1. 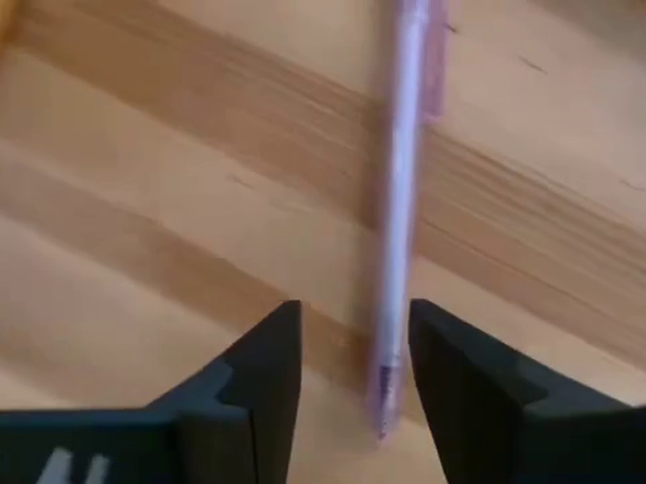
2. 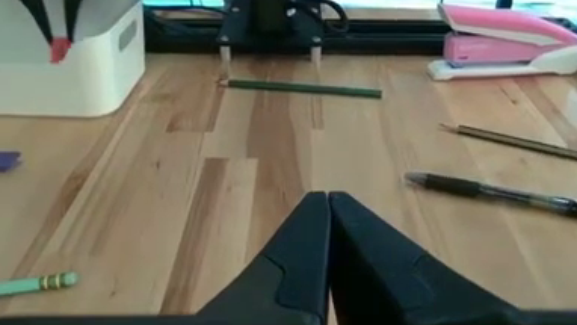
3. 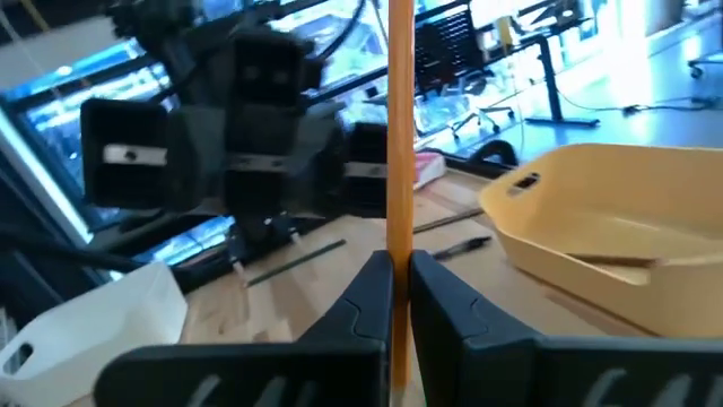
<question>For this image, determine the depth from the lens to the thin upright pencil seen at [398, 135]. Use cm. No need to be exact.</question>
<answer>10 cm</answer>
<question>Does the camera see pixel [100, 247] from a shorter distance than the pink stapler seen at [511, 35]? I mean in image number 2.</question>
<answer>yes</answer>
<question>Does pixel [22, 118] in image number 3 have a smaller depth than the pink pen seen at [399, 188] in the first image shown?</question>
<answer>no</answer>
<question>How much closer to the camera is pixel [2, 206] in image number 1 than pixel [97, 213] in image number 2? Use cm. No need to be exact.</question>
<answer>23 cm</answer>
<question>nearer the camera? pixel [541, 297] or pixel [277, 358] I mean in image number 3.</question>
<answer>pixel [277, 358]</answer>
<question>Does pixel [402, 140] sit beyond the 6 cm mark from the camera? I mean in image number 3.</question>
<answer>yes</answer>
